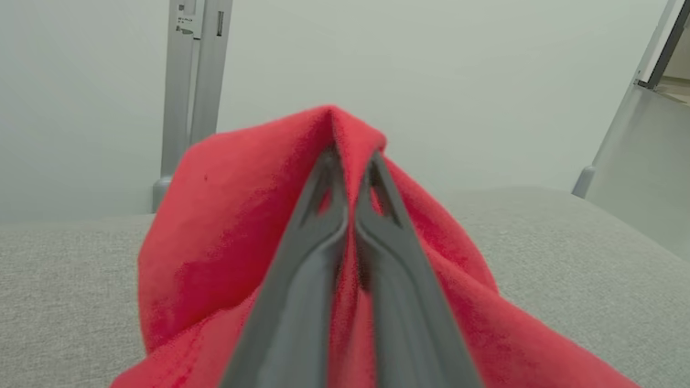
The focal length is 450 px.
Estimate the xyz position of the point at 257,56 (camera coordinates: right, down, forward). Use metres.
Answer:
(-0.129, -0.203, 0.640)

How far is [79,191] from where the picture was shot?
637 millimetres

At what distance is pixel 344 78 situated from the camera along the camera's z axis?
72.1 cm

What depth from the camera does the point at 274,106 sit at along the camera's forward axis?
27.33 inches

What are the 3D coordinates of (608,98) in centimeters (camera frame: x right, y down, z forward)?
(62.5, -22.7, 104.8)

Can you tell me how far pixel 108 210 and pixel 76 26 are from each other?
0.906 ft

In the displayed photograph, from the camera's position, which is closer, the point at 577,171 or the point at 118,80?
the point at 118,80

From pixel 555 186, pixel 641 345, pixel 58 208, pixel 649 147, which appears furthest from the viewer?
pixel 649 147

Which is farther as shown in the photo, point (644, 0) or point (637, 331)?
point (644, 0)

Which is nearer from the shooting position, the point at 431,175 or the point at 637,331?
the point at 637,331

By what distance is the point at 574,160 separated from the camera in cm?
112.1

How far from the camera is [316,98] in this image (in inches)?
28.21

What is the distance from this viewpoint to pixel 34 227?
14.08 inches

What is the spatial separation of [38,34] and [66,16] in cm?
3.9

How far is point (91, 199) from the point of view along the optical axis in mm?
651

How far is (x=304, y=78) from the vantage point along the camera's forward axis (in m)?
0.690

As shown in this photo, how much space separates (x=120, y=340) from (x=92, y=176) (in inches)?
17.17

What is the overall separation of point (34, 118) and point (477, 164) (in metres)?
0.802

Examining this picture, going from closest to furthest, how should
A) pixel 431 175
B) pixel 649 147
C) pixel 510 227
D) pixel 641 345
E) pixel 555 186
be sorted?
pixel 641 345, pixel 510 227, pixel 431 175, pixel 555 186, pixel 649 147

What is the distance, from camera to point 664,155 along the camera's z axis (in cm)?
235.5

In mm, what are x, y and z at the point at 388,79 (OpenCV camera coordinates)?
(75, -198, 757)

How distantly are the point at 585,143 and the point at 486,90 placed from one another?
1.316 feet

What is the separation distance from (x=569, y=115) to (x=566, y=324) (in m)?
0.765
